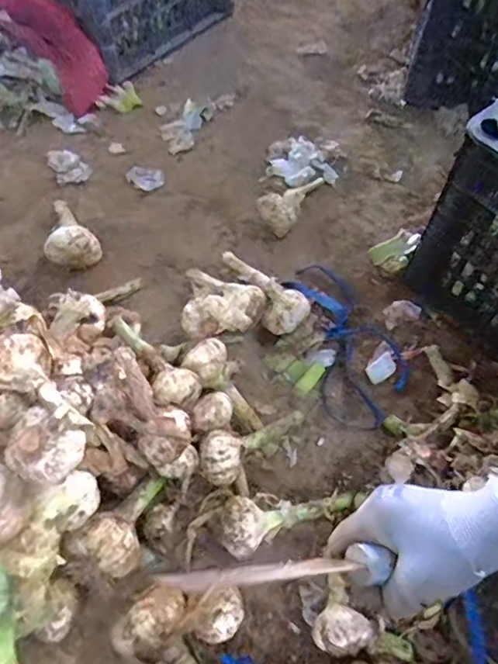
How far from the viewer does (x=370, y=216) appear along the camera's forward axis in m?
0.710

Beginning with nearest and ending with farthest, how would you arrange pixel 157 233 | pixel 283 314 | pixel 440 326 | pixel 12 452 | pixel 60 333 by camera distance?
pixel 12 452 < pixel 60 333 < pixel 283 314 < pixel 440 326 < pixel 157 233

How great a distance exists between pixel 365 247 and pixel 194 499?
379 mm

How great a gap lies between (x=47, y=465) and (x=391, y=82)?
0.751m

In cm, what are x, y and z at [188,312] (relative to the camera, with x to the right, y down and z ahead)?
(-6.2, -1.9, 53.9)

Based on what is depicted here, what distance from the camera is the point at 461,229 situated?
53.4 centimetres

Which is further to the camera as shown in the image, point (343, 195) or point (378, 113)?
point (378, 113)

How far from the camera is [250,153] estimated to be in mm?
754

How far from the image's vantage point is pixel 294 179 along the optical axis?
71.7 centimetres

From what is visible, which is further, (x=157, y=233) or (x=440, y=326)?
(x=157, y=233)

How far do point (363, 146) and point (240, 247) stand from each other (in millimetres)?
264

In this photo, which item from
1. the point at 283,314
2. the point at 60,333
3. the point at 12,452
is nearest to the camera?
the point at 12,452

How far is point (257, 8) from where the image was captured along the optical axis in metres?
0.959

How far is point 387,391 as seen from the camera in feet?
1.914

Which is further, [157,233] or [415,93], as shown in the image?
[415,93]

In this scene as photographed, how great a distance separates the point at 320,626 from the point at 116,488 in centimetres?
21.1

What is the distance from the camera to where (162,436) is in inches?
17.68

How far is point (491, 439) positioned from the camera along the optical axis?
1.667 feet

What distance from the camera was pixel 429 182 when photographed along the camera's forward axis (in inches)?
29.75

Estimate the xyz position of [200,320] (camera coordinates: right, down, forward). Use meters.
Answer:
(-0.049, -0.011, 0.540)

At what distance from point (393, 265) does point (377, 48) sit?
46.6cm

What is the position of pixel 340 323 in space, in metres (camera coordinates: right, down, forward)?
(0.104, -0.010, 0.601)

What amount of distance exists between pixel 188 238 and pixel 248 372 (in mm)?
214
